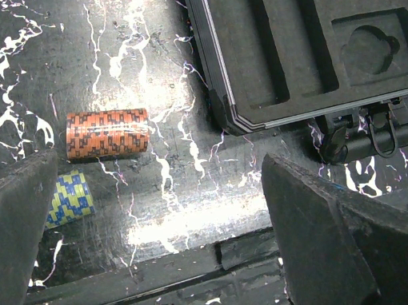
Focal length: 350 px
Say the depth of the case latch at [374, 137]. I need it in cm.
35

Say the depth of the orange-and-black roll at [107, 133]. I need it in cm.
29

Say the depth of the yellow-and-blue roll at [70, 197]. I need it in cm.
27

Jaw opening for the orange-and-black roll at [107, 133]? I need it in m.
0.04

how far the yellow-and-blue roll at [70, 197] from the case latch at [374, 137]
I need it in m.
0.30

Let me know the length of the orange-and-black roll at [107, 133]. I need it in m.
0.07

